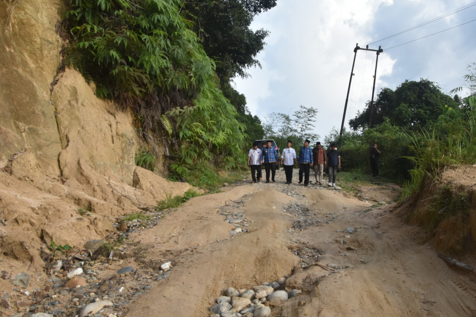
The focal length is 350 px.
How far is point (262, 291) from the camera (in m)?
4.30
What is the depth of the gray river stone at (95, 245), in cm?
540.2
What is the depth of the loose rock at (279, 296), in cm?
409.0
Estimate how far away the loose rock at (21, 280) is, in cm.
424.2
